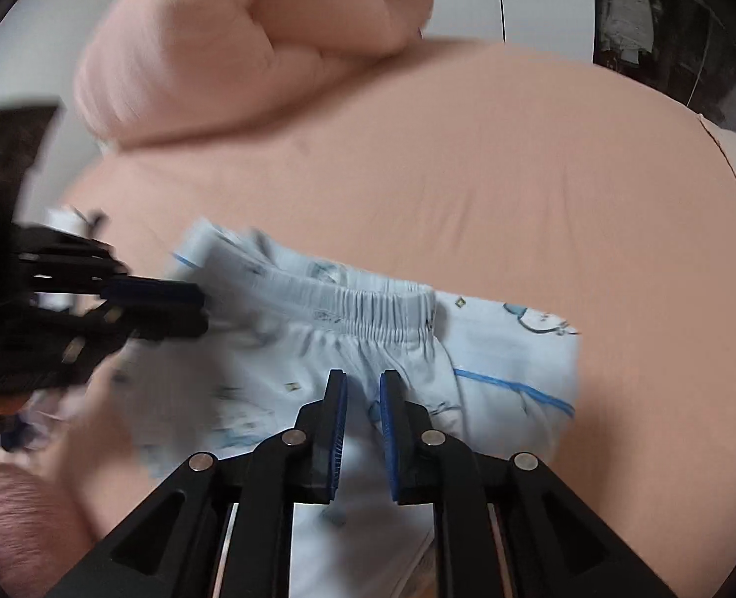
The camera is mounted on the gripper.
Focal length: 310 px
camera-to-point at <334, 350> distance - 5.6 in
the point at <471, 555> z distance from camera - 1.6 in
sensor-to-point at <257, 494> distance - 2.2 in
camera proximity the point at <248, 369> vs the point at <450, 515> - the point at <450, 515>
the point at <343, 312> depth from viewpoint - 5.7 in
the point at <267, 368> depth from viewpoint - 5.6 in
